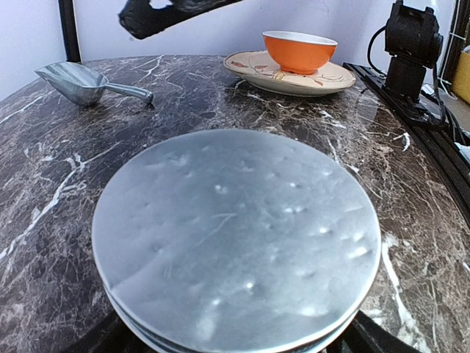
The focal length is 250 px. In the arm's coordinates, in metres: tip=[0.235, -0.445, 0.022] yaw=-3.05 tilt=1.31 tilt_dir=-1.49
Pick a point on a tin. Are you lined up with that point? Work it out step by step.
Tin: at (235, 243)
Where the gripper would land if it went straight down: (234, 311)
Offset right in the picture ≈ -0.002 m
Offset up in the picture ≈ -0.002 m
Picture right, in the arm's axes = (cos(yaw), sin(yaw)) = (cos(-3.05), sin(-3.05)) = (-0.996, -0.091)
Picture up, in the arm's axes = (-sin(yaw), cos(yaw)) = (0.091, -0.996)
Move = offset right × picture right + offset up × picture up = -0.002 × (-0.996, -0.091) + (-0.002) × (0.091, -0.996) = (0.002, 0.002) m
New position = tip + move = (0.235, -0.445) + (0.002, 0.002) = (0.237, -0.443) m
Distance to move = √(0.002² + 0.002²) = 0.003 m
Lined up (within 0.02 m)? 0.003 < 0.02, so yes
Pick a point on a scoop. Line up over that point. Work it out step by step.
Scoop: at (81, 81)
Where the gripper would land if it went straight down: (234, 311)
Offset right in the picture ≈ -0.192 m
Offset up in the picture ≈ 0.248 m
Picture right, in the arm's axes = (cos(yaw), sin(yaw)) = (cos(-3.05), sin(-3.05)) = (-0.996, -0.091)
Picture up, in the arm's axes = (-sin(yaw), cos(yaw)) = (0.091, -0.996)
Move = offset right × picture right + offset up × picture up = -0.192 × (-0.996, -0.091) + 0.248 × (0.091, -0.996) = (0.214, -0.230) m
New position = tip + move = (0.235, -0.445) + (0.214, -0.230) = (0.449, -0.675) m
Distance to move = √(0.214² + (-0.230)²) = 0.314 m
Lined up before moving (within 0.02 m)? 0.314 ≥ 0.02, so no
